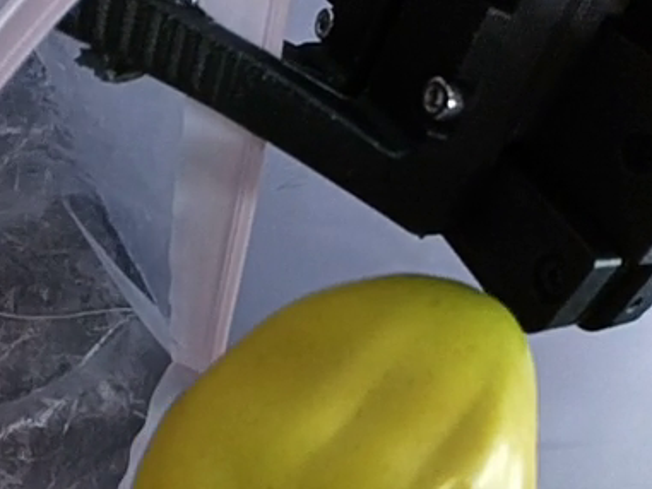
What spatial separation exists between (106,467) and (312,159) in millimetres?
368

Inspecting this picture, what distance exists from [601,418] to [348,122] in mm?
527

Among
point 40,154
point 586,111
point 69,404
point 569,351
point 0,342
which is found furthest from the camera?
point 569,351

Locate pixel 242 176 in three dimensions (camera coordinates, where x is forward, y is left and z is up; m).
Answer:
(0.102, 0.015, 0.012)

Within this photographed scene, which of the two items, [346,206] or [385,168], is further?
[346,206]

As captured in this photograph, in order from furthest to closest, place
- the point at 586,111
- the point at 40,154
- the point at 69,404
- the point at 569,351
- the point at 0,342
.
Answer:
the point at 569,351 → the point at 40,154 → the point at 69,404 → the point at 0,342 → the point at 586,111

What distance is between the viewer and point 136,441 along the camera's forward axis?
412 mm

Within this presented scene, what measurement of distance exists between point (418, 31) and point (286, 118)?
0.084 feet

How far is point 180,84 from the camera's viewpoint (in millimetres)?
75

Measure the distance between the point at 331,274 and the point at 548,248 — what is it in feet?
1.469

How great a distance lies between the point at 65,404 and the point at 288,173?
0.267m

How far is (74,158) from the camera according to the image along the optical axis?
1.539 feet

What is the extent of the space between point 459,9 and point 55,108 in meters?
0.475

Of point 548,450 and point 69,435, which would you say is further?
point 548,450

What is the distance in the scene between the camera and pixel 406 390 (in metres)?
0.063

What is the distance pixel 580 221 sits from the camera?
3.33 inches

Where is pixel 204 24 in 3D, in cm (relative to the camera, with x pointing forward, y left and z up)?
(7.3, 1.6, 2.9)

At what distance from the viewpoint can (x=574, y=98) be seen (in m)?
0.086

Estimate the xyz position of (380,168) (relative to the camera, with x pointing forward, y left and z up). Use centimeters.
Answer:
(8.9, -0.8, 1.2)

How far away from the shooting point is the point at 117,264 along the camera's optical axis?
1.557 ft

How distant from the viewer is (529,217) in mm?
89

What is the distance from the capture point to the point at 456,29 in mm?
81
